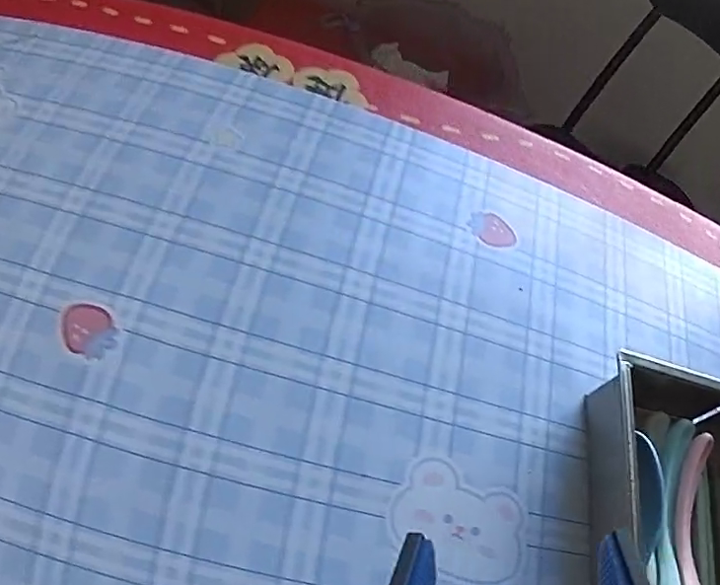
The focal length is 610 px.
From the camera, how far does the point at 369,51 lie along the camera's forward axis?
1.018 meters

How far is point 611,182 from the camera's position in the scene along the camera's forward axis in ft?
1.359

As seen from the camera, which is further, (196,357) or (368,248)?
(368,248)

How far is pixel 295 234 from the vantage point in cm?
31.4

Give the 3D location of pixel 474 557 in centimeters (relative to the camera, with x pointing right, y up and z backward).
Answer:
(4.9, -11.9, -25.1)

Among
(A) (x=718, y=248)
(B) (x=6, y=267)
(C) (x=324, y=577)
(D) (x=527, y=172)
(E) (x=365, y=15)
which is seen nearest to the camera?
(C) (x=324, y=577)

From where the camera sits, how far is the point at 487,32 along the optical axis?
1.059m

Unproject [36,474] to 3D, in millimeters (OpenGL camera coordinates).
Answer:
(-140, -66, -221)

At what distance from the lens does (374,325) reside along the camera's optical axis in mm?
299

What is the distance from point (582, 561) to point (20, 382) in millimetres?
279

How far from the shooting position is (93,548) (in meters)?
0.214

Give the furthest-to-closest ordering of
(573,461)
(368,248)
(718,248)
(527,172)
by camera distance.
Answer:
(718,248)
(527,172)
(368,248)
(573,461)

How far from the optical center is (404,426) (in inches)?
10.87

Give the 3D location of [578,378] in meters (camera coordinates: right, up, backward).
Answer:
(0.120, -0.046, -0.318)

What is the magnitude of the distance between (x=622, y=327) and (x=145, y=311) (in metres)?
0.270

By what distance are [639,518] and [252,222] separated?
0.236 m

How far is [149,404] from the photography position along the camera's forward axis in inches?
9.85

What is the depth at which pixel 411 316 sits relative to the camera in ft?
1.010

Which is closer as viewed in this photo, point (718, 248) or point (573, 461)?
point (573, 461)

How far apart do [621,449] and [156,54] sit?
35.5cm

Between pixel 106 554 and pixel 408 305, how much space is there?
0.187 m

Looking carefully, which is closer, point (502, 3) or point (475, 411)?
point (475, 411)

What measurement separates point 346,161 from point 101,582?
0.821ft
